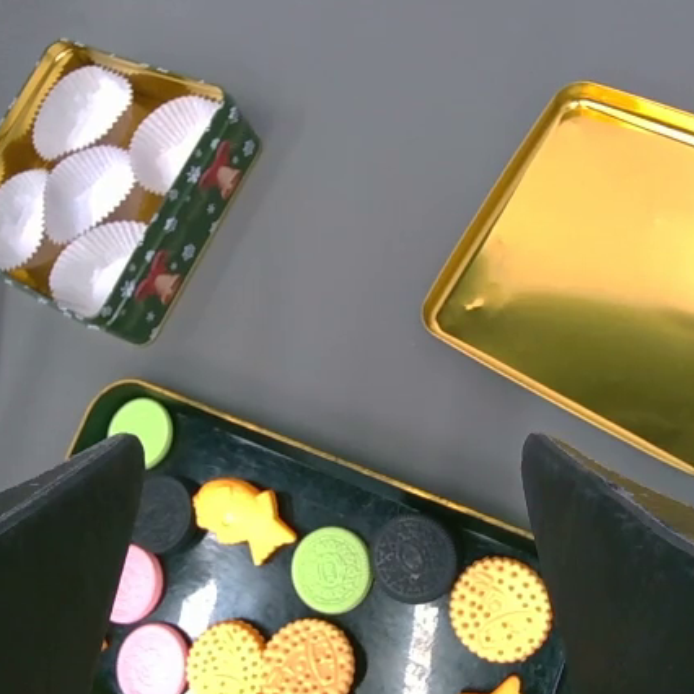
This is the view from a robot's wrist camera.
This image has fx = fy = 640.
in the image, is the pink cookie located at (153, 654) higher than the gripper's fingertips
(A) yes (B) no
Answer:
(B) no
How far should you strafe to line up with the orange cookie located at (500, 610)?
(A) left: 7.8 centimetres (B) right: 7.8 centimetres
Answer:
(B) right: 7.8 centimetres
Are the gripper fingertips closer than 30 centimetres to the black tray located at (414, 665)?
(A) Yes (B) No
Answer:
(A) Yes
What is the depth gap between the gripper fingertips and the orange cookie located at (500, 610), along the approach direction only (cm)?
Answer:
2.5 centimetres.
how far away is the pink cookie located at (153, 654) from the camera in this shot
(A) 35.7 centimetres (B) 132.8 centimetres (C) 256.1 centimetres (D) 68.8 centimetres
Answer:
(A) 35.7 centimetres
